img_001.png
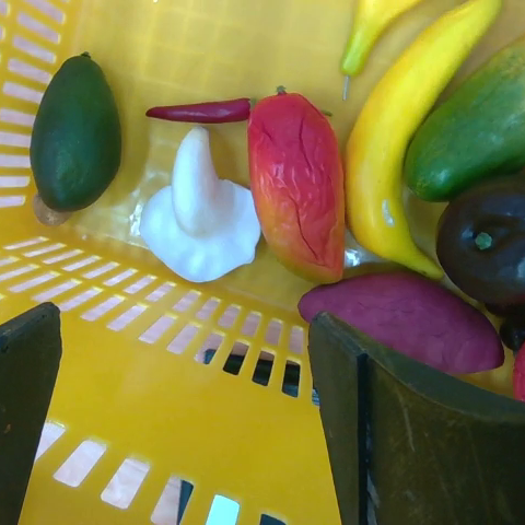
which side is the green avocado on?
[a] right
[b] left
[b]
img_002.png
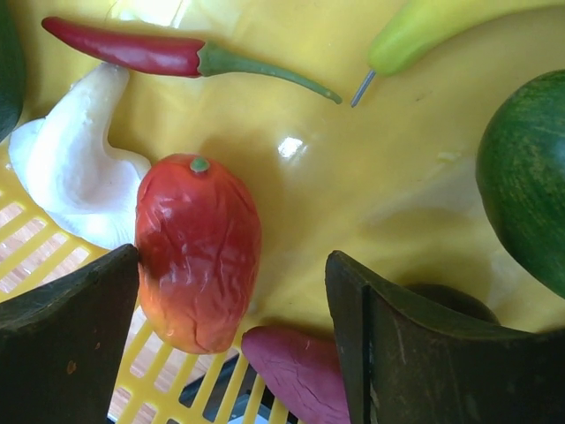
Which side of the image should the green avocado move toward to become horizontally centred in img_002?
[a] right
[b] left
[b]
